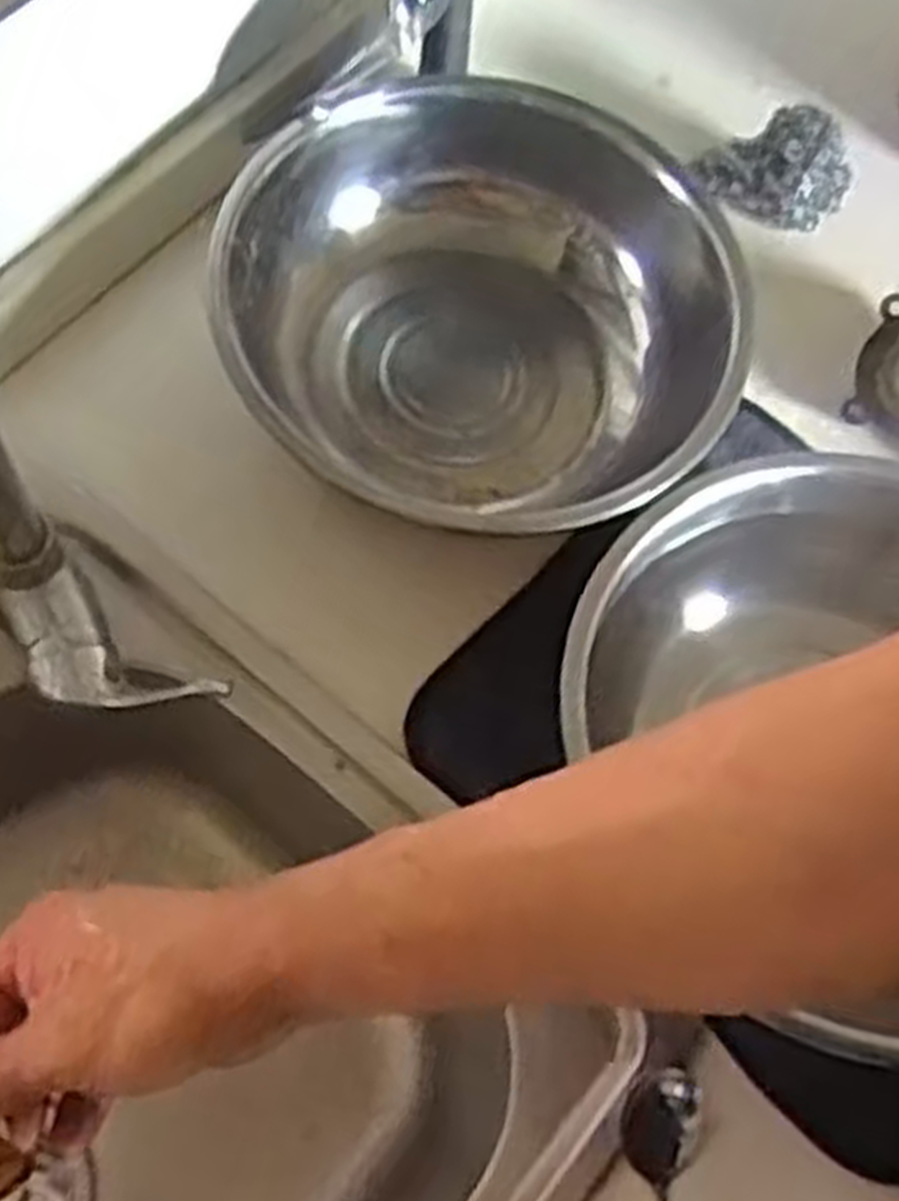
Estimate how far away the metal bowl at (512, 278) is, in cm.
68.6
